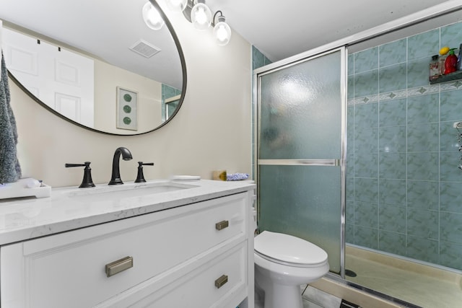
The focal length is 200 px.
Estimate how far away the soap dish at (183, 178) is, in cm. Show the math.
Edge pixels: (170, 178), (200, 178)
Actual size ≈ 17.0 cm
Apparent size = 200 − 170 = 30 px
Depth = focal length × actual size / apparent size = 200 × 17.0 / 30 = 113.3 cm
